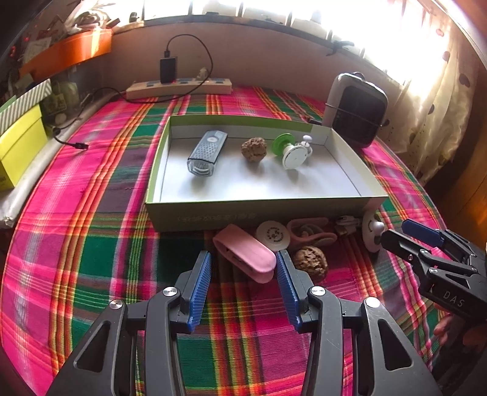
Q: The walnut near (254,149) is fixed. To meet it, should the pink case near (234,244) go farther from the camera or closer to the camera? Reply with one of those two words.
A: farther
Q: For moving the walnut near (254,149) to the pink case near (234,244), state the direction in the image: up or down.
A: down
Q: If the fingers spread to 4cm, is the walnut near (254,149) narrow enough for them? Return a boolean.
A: true
